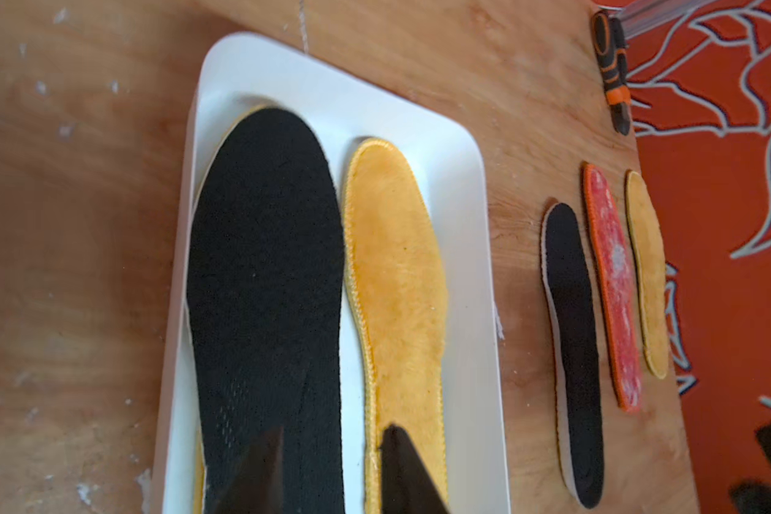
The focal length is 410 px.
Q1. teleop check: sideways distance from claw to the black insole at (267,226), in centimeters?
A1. That's 2.6 cm to the left.

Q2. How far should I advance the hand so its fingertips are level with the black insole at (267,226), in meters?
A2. About 0.104 m, forward only.

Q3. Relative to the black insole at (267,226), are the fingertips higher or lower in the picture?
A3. The fingertips are lower in the picture.

